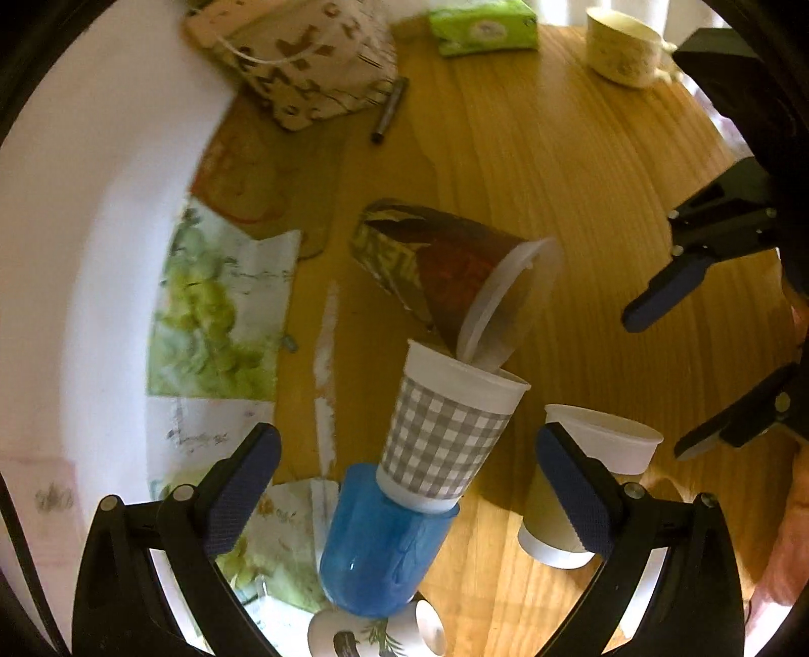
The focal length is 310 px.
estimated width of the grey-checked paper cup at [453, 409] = 5.5 cm
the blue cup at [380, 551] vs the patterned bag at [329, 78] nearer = the blue cup
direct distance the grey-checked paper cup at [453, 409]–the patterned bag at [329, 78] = 33.0 cm
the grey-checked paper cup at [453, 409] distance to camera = 14.2 cm
